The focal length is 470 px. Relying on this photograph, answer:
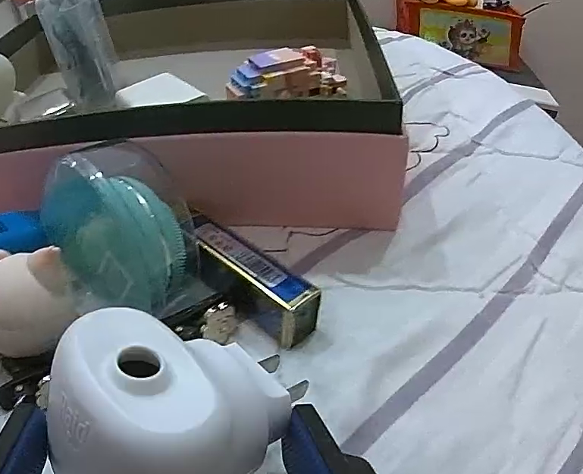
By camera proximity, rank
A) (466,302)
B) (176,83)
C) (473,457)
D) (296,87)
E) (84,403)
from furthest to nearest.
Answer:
1. (176,83)
2. (296,87)
3. (466,302)
4. (473,457)
5. (84,403)

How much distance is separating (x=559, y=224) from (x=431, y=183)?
0.224 ft

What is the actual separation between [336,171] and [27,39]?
32.1 centimetres

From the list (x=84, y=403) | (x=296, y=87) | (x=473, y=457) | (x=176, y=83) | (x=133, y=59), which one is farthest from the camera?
(x=133, y=59)

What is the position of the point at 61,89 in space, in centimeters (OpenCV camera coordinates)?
(-17.7, -12.5, 33.1)

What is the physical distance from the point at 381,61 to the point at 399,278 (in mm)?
94

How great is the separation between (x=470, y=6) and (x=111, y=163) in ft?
3.755

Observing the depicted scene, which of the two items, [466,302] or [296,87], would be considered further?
[296,87]

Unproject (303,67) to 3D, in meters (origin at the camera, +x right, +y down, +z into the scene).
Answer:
(0.009, -0.078, 0.208)

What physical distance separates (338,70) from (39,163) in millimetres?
211

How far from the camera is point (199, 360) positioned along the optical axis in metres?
0.088

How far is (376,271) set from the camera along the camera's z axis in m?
0.181

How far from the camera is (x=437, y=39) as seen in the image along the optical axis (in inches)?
42.27

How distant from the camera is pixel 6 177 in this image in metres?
0.188

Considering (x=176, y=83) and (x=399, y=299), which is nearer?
(x=399, y=299)

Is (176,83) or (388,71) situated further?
(176,83)

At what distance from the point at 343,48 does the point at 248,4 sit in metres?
0.082

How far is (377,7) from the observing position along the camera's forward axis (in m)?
1.224

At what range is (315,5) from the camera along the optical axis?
342mm

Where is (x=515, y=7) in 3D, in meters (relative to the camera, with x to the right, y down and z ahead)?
(0.699, -0.669, 1.146)

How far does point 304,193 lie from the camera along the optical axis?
0.624ft

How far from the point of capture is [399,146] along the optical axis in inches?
6.83

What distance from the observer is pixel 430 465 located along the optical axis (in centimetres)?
12.4
